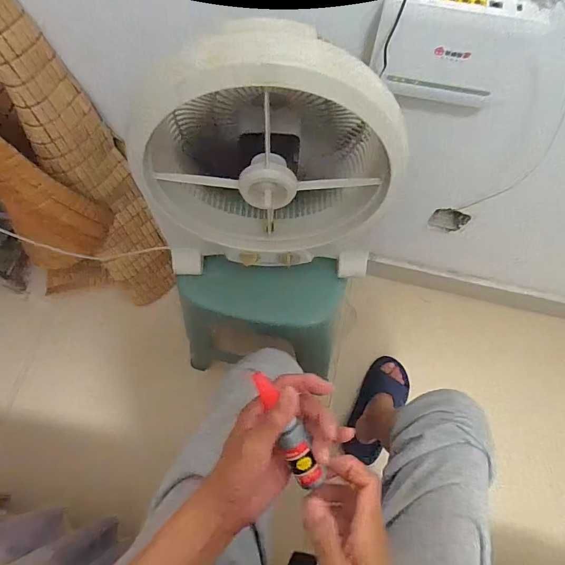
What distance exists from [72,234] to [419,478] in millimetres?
796

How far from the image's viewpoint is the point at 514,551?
3.248ft

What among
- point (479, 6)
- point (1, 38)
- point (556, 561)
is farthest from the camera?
point (556, 561)

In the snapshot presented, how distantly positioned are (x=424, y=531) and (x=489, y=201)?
2.713 feet

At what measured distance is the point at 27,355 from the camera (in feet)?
3.460

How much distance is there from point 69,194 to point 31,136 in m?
0.121

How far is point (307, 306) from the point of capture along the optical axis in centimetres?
65.6

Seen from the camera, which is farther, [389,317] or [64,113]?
[389,317]

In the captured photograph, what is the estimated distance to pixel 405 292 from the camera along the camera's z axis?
1205 millimetres

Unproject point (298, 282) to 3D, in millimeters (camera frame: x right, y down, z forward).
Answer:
(27, 0, 642)

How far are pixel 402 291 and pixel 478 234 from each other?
0.899ft

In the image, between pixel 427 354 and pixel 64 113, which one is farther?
pixel 427 354

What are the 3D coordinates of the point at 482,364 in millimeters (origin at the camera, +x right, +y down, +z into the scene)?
(614, 252, 1180)

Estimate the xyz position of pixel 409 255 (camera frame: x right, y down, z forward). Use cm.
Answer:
(36.9, -7.9, 112.0)

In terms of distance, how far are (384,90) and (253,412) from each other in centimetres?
31.4

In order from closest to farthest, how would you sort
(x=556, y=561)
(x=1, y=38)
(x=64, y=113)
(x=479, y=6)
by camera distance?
(x=479, y=6) < (x=1, y=38) < (x=64, y=113) < (x=556, y=561)

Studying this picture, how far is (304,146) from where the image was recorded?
0.543 metres

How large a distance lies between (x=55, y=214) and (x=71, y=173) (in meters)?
0.087

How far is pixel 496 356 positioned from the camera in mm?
1176

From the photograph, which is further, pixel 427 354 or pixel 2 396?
pixel 427 354

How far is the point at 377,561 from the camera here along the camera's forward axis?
0.300m

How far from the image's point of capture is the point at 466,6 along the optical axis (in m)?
0.416

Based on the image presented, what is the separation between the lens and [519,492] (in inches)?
40.10
